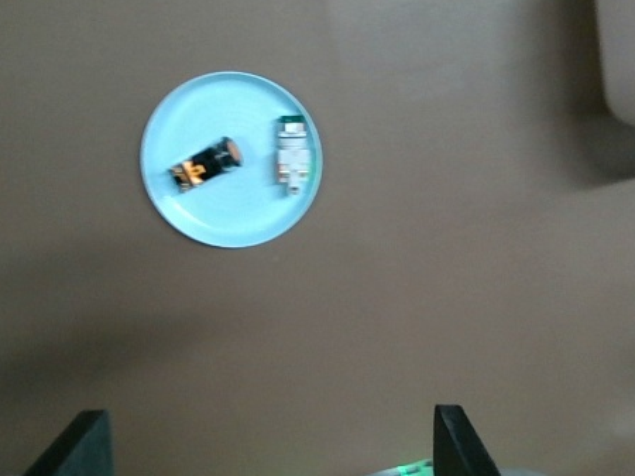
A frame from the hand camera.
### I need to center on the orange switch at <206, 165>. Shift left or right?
left

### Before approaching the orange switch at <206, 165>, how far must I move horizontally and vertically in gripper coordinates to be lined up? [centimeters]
left by 9.6 centimeters, then up by 7.4 centimeters

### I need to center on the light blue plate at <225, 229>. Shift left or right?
left

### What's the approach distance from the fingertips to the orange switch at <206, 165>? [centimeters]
approx. 39.9 centimeters

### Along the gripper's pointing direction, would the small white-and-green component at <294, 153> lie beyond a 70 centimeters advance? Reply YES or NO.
NO

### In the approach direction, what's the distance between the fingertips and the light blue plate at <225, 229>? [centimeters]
approx. 43.6 centimeters

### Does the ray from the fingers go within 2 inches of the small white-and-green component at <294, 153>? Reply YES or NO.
NO

